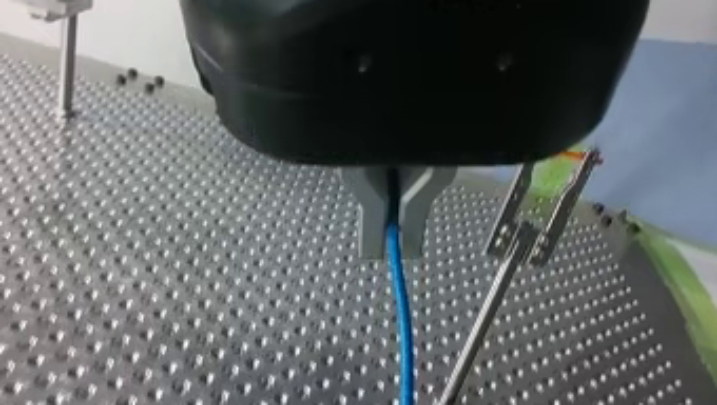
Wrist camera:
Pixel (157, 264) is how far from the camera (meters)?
0.405 meters

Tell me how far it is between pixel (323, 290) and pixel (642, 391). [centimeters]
22.1 centimeters

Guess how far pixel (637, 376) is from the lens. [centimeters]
44.2 centimeters

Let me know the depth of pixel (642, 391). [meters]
0.428 meters

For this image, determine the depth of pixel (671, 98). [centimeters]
100.1 centimeters

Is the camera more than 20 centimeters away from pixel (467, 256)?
yes

